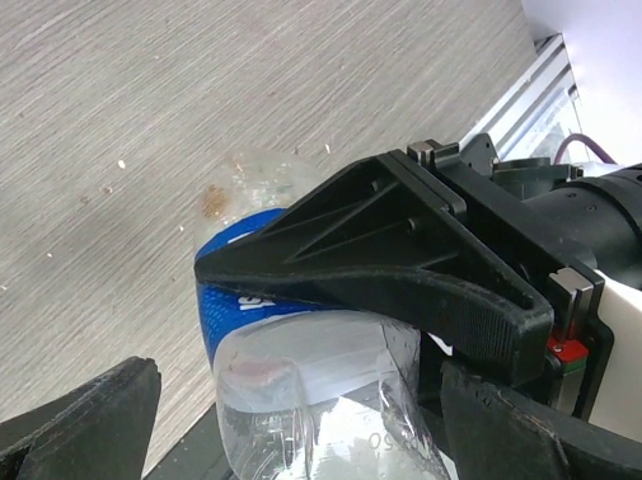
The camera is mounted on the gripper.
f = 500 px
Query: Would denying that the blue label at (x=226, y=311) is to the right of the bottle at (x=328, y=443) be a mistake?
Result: no
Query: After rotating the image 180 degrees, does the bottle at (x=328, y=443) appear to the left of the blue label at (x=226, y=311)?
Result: yes
